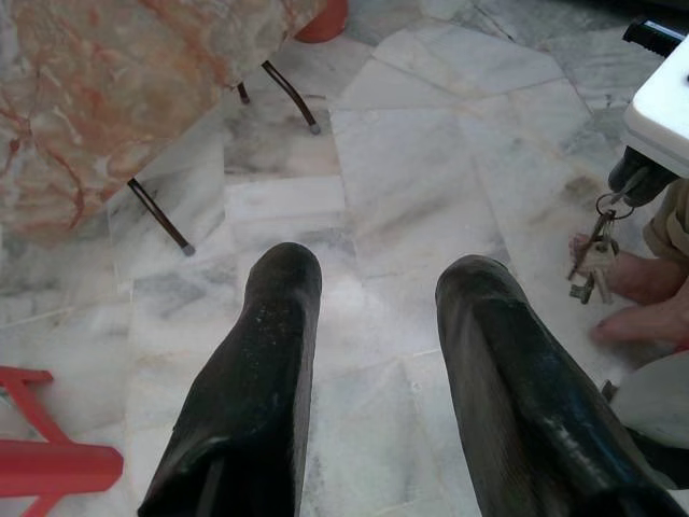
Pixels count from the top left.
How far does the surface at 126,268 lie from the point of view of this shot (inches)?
42.6
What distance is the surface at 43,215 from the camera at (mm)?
801
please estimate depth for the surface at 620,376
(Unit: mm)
800
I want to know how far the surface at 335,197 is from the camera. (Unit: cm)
107.6
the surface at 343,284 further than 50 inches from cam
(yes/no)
no
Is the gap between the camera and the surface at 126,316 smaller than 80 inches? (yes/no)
yes
